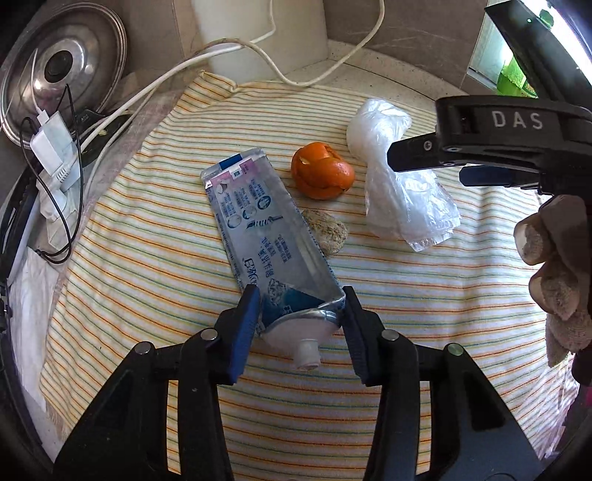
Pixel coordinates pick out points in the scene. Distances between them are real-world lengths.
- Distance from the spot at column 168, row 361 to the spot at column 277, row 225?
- 9.8 cm
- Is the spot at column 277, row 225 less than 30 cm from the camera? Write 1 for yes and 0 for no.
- 1
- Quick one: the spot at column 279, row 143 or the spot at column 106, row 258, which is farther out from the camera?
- the spot at column 279, row 143
